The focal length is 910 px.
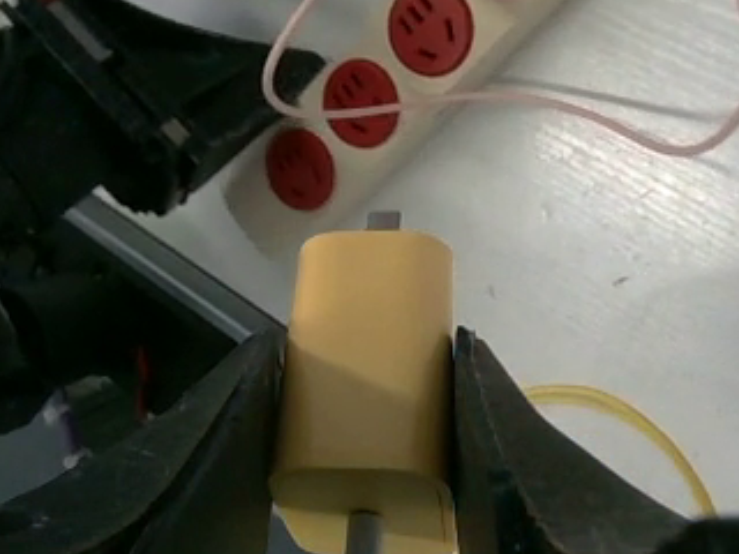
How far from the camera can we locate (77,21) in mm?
338

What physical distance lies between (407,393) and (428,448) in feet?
0.059

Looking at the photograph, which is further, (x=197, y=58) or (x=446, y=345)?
(x=197, y=58)

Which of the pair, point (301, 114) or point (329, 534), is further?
point (301, 114)

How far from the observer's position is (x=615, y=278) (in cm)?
35.8

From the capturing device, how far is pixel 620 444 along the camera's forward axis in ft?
1.223

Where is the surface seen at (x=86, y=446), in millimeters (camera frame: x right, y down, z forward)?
(-177, 106, 579)

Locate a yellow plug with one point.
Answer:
(370,375)

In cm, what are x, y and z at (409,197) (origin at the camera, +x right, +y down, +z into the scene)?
(1.8, -3.6, 40.6)

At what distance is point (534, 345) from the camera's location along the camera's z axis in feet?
1.265

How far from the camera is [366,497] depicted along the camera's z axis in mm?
82

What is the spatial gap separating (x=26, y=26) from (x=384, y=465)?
0.979 ft

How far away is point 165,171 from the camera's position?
347 millimetres

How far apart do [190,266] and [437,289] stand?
0.376 m

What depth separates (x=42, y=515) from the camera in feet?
0.255

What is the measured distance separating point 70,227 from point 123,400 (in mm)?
109

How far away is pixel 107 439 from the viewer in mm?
567

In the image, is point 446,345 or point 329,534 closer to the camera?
point 329,534
